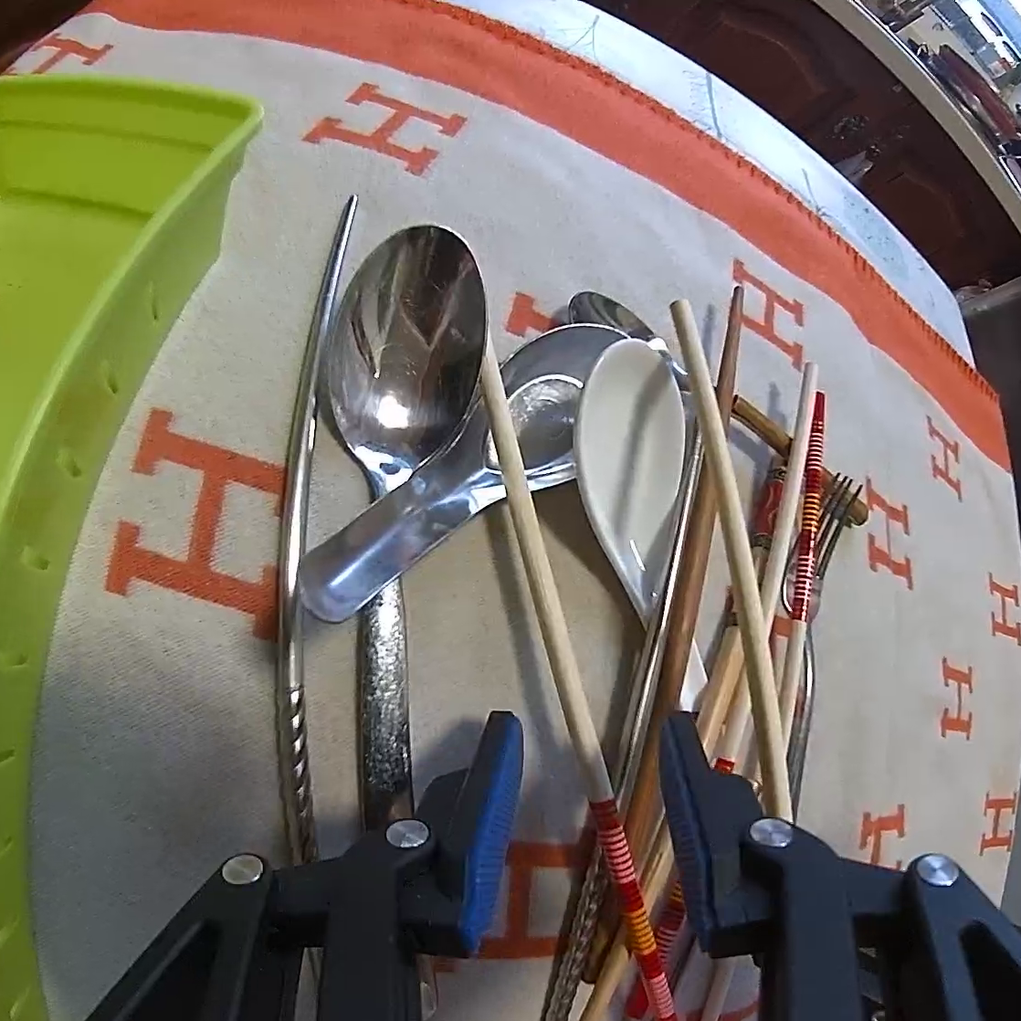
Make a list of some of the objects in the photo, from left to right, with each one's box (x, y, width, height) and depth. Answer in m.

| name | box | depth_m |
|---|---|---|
| large metal spoon | [300, 325, 324, 297] | 0.150 |
| large metal spoon | [321, 226, 165, 604] | 0.119 |
| small metal spoon | [568, 290, 121, 101] | 0.157 |
| white ceramic spoon | [574, 339, 133, 370] | 0.150 |
| wooden chopstick | [698, 469, 86, 284] | 0.162 |
| wooden chopstick | [710, 363, 108, 400] | 0.180 |
| wooden chopstick | [732, 395, 137, 131] | 0.184 |
| metal fork | [787, 475, 73, 330] | 0.205 |

